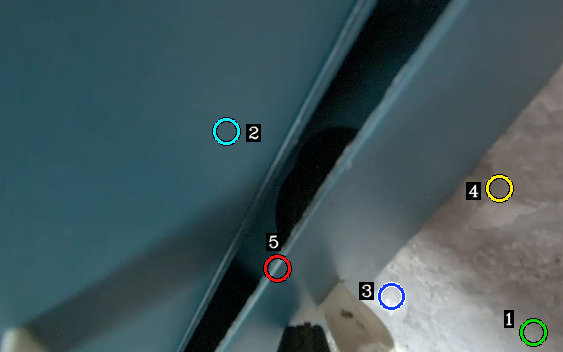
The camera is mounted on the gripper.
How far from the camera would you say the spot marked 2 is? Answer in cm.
Approximately 5 cm
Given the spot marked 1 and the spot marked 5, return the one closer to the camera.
The spot marked 5
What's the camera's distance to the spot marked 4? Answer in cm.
Approximately 10 cm
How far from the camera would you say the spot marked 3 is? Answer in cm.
Approximately 12 cm
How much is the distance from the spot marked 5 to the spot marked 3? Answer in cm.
Approximately 8 cm
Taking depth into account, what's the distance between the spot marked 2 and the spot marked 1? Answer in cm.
Approximately 11 cm
